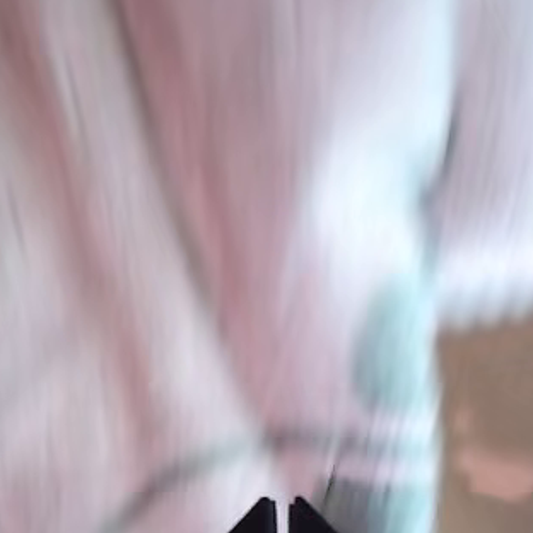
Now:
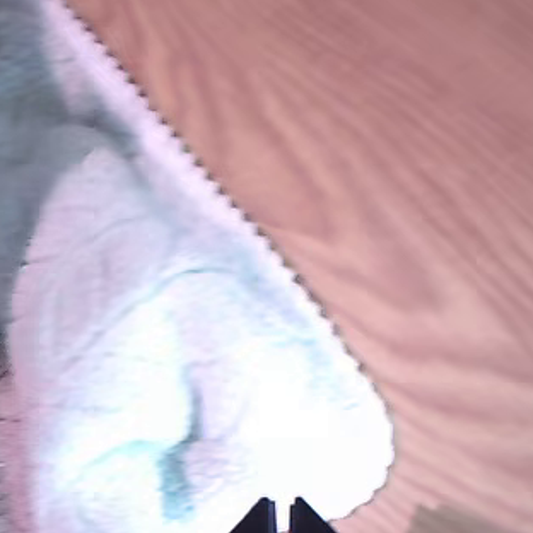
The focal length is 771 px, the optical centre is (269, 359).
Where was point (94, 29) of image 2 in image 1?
out of view
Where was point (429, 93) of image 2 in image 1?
out of view
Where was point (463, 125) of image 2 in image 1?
out of view
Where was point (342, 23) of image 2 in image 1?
out of view
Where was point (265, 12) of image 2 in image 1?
out of view
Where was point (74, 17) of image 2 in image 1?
out of view
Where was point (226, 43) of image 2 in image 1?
out of view
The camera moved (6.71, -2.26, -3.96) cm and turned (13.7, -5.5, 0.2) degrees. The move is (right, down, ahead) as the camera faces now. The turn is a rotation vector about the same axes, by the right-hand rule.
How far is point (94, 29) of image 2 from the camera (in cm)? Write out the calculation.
In image 1: out of view, so can't triangulate
Depth ≈ 24.7 cm
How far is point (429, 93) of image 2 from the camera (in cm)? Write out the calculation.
In image 1: out of view, so can't triangulate
Depth ≈ 22.1 cm
